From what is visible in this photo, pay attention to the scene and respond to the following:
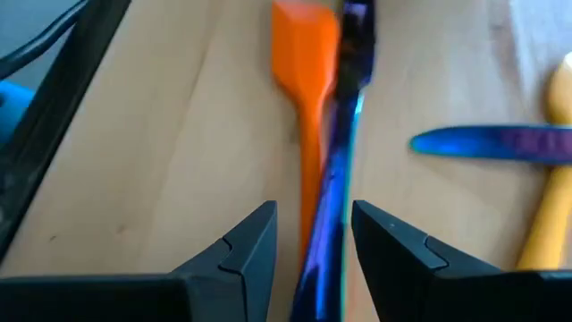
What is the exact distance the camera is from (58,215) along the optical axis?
0.12 meters

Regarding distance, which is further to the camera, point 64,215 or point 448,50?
point 448,50

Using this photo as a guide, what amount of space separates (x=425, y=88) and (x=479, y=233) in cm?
7.7

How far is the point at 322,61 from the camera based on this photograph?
145 mm

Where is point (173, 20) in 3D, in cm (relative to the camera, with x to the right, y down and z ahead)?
(-6.5, -7.7, 15.7)

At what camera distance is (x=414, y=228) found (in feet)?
0.26

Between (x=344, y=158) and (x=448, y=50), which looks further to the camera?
(x=448, y=50)

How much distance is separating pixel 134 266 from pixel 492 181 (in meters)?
0.16

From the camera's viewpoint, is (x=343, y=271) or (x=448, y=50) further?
(x=448, y=50)

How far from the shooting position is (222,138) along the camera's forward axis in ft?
0.44

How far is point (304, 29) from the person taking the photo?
15.1cm

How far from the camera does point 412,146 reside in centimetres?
14.0

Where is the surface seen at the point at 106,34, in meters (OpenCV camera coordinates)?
(-0.098, -0.067, 0.151)

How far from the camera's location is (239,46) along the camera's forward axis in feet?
0.51

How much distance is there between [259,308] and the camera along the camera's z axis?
72 mm

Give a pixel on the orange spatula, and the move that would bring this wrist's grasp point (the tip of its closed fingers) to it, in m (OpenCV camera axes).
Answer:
(308, 81), offset (-0.002, -0.057, 0.031)

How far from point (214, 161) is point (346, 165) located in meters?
0.06

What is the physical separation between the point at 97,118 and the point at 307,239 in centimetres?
11.1
